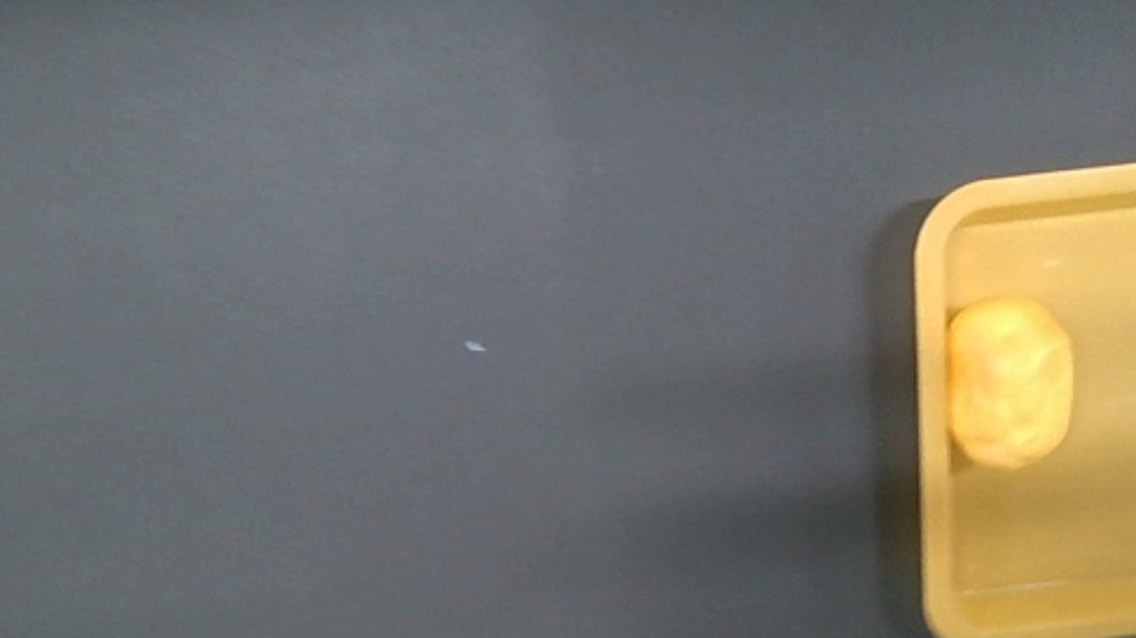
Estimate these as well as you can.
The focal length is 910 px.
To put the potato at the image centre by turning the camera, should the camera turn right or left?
right
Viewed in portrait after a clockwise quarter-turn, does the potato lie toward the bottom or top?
bottom
